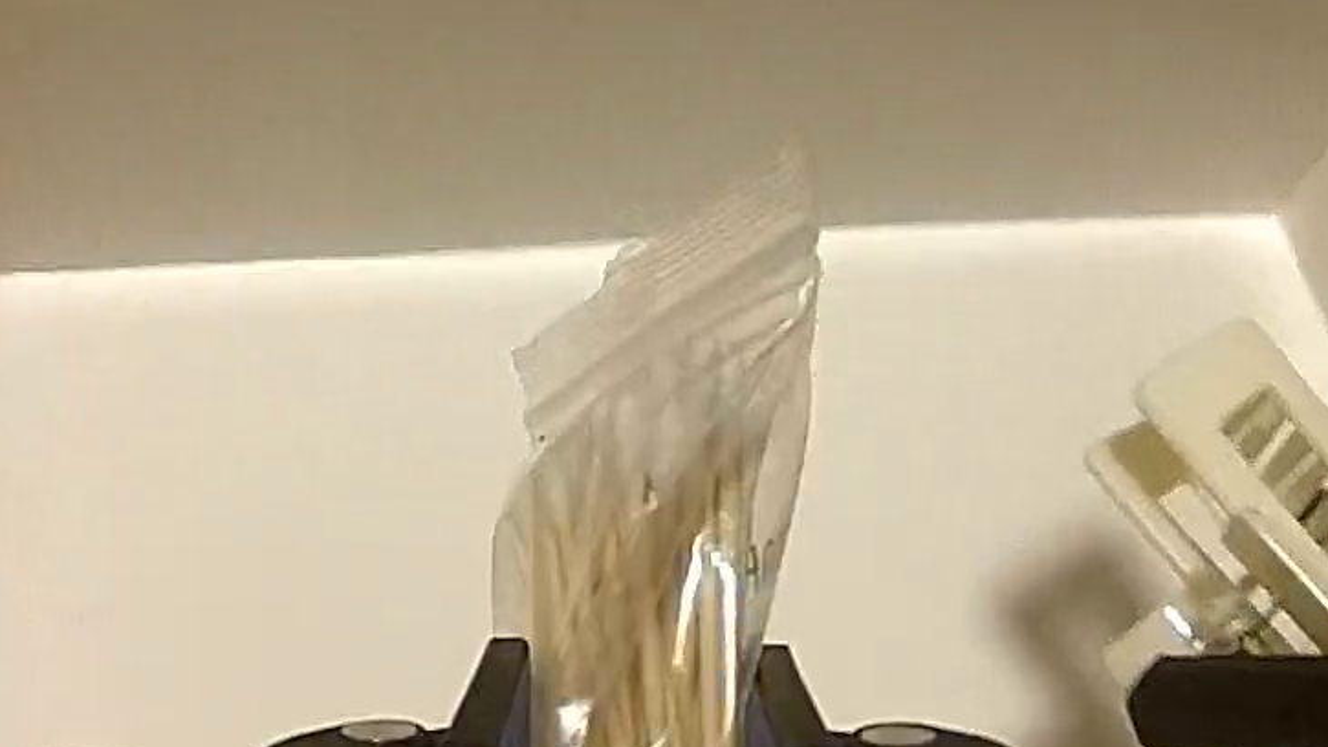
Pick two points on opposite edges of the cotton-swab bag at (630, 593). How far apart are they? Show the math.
Physical size ≈ 2.9 cm
Edges: (495, 583), (769, 604)
Size in the image = sqrt((769 - 495)^2 + (604 - 583)^2) = 275 px
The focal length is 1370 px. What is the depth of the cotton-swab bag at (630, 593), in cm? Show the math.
Depth = focal length * physical size / size in the image = 1370 * 2.9 / 275 = 14.4 cm
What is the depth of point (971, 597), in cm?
27.5
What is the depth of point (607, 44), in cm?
25.3
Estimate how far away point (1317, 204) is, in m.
0.32
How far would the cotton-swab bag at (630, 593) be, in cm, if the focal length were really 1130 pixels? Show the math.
Depth = focal length * physical size / size in the image = 1130 * 2.9 / 275 = 11.9 cm
